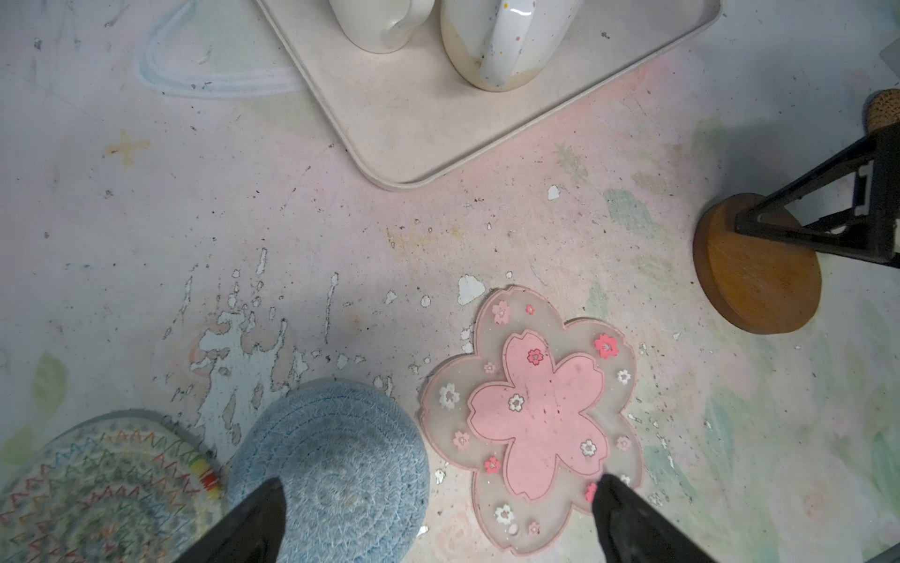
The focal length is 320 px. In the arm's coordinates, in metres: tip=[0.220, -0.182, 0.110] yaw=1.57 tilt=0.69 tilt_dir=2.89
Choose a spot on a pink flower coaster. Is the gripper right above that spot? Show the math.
Pink flower coaster: pixel (536, 409)
Spot straight below the gripper: (404, 429)
Gap right in the picture ≈ 0.088 m
Gap up in the picture ≈ 0.007 m
Picture right, in the arm's axes = (cos(yaw), sin(yaw)) = (cos(1.57), sin(1.57)) = (0.001, 1.000)
Picture up, in the arm's axes = (-sin(yaw), cos(yaw)) = (-1.000, 0.001)
Move = gap right × picture right + gap up × picture up = 0.088 × (0.001, 1.000) + 0.007 × (-1.000, 0.001) = (-0.007, 0.088) m
Target = tip + move = (0.220, -0.182) + (-0.007, 0.088) = (0.213, -0.094) m
Distance to move = √((-0.007)² + 0.088²) = 0.088 m
Lined up (within 0.02 m)? 0.088 ≥ 0.02, so no
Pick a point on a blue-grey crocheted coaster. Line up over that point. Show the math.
Blue-grey crocheted coaster: pixel (335, 463)
Spot straight below the gripper: (404, 429)
Gap right in the picture ≈ -0.038 m
Gap up in the picture ≈ -0.016 m
Picture right, in the arm's axes = (cos(yaw), sin(yaw)) = (cos(1.57), sin(1.57)) = (0.001, 1.000)
Picture up, in the arm's axes = (-sin(yaw), cos(yaw)) = (-1.000, 0.001)
Move = gap right × picture right + gap up × picture up = -0.038 × (0.001, 1.000) + (-0.016) × (-1.000, 0.001) = (0.016, -0.038) m
Target = tip + move = (0.220, -0.182) + (0.016, -0.038) = (0.236, -0.220) m
Distance to move = √(0.016² + (-0.038)²) = 0.041 m
Lined up to begin with (within 0.02 m)? 0.041 ≥ 0.02, so no
